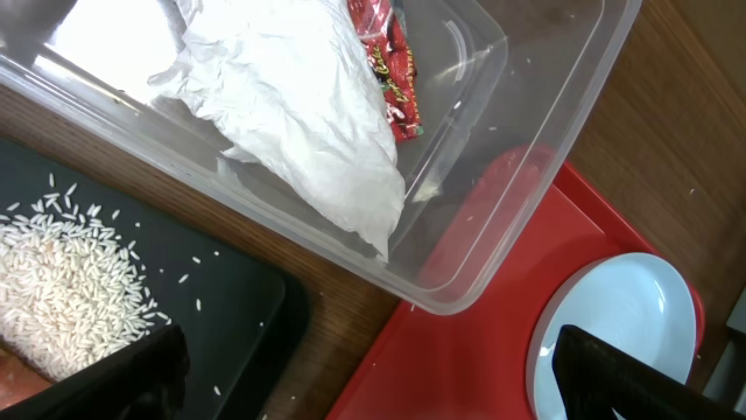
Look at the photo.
What's the remaining forward stroke to the red wrapper near (391,64)? Reply in plain English.
0.174 m ahead.
What's the remaining forward stroke to the napkin near (302,117)? Reply in plain English.
0.119 m ahead.
what's the in-plane offset to the napkin near (302,117) from the tool tip's line
Reply in plain English.
0.035 m to the left and 0.031 m up to line up with the napkin near (302,117).
